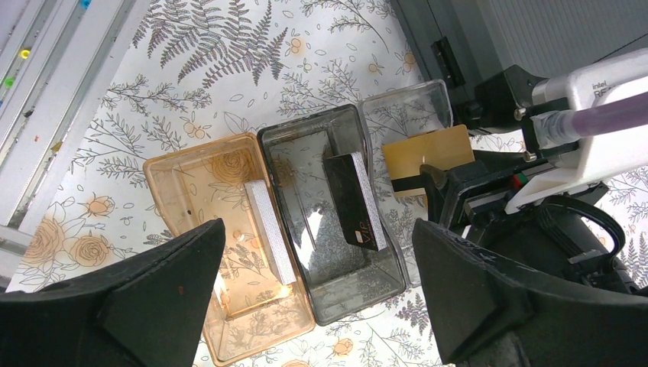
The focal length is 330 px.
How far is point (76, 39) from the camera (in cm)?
28.2
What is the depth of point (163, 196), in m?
0.234
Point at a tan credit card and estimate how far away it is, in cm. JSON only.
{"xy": [439, 148], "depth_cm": 28.1}
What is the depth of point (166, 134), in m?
0.285
